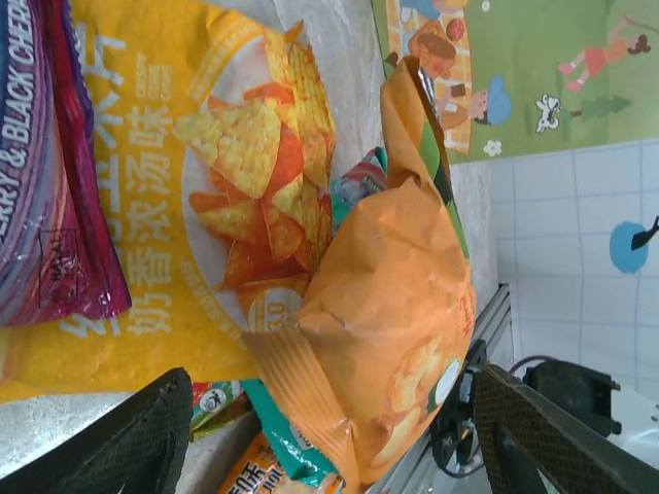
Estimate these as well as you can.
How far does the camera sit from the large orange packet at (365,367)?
Around 11.6cm

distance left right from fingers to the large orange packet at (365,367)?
Right by 0.9cm

